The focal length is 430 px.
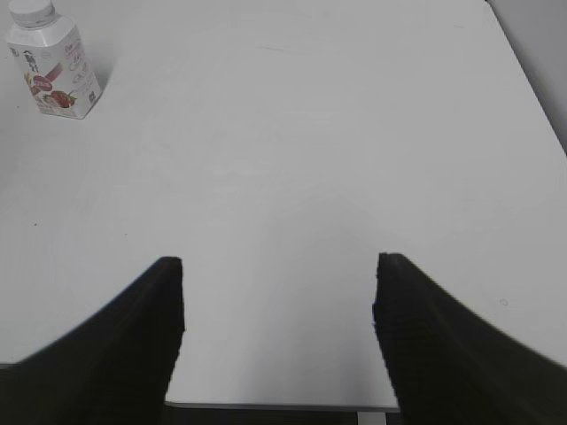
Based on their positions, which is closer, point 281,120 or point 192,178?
point 192,178

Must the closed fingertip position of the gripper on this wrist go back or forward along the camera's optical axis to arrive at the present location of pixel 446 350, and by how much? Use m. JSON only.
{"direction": "back", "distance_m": 0.045}

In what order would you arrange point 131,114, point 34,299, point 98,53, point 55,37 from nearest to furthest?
point 34,299 < point 55,37 < point 131,114 < point 98,53

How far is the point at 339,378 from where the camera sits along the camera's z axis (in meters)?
0.33

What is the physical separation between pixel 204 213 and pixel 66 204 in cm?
13.3

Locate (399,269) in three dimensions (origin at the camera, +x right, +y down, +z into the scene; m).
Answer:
(0.028, 0.018, 0.106)

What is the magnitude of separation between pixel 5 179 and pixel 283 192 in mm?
276

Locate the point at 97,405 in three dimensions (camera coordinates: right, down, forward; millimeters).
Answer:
(-29, 32, 67)

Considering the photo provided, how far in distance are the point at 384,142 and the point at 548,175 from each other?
17.3 centimetres

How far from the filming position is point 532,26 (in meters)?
0.61

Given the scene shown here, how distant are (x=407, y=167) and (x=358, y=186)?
6.1 centimetres

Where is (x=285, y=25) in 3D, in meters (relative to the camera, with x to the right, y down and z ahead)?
(0.000, -0.242, 0.619)

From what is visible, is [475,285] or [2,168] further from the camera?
[2,168]

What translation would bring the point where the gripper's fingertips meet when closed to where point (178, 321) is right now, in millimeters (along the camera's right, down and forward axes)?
(-27, 7, -7)

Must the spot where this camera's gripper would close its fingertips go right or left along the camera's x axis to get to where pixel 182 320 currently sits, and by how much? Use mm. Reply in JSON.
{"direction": "left", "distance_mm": 27}

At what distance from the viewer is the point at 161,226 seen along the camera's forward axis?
16.16 inches

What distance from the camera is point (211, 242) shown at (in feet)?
1.32

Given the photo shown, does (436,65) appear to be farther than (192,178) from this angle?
Yes

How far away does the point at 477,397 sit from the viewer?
2.58 inches

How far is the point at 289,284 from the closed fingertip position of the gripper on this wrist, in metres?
0.26

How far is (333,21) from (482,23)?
21.7cm

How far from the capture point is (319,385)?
1.077 feet

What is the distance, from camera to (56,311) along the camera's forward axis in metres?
0.36

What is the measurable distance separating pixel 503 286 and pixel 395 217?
11.0 cm

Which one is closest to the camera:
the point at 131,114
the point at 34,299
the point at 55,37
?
the point at 34,299

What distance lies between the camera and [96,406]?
0.07 m

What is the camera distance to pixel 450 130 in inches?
19.68
